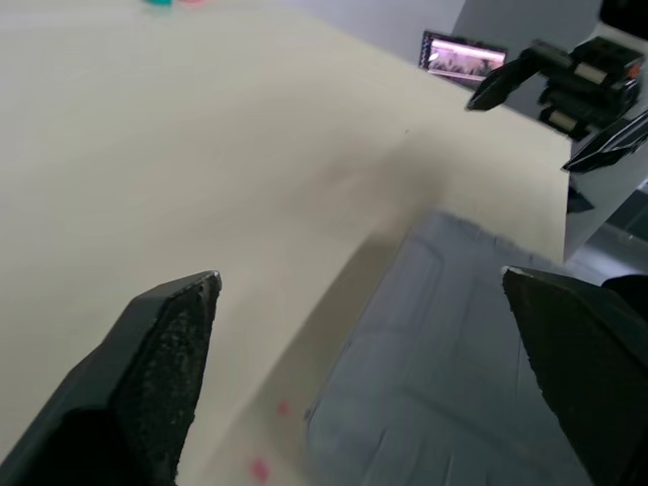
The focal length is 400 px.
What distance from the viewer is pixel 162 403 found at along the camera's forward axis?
65mm

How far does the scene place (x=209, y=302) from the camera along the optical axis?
0.304 feet

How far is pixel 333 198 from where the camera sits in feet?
1.01

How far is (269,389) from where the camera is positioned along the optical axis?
7.04 inches

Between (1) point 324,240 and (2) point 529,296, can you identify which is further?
(1) point 324,240

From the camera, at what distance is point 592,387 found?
0.07 metres

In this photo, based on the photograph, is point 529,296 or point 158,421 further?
point 529,296

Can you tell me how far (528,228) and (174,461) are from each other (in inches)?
14.97

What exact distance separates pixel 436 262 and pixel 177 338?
8.50 inches

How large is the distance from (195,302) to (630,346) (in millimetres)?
78

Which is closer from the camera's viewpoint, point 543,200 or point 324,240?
point 324,240

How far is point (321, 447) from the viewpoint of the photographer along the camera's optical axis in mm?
154

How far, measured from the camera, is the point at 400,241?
0.963 feet

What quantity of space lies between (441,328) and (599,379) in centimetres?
15.6

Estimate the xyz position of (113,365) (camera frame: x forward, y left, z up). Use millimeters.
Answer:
(58, 31, -18)

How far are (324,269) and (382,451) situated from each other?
110 mm

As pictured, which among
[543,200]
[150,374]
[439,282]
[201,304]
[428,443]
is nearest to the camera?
[150,374]

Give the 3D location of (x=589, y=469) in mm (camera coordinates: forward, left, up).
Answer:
(71, -47, -41)

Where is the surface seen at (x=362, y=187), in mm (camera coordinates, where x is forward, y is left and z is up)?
(338, -30, 46)

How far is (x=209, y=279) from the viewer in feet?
0.31

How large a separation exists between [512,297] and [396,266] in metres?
0.15

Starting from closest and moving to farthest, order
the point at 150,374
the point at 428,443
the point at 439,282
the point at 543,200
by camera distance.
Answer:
the point at 150,374 < the point at 428,443 < the point at 439,282 < the point at 543,200

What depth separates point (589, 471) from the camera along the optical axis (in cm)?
7.1
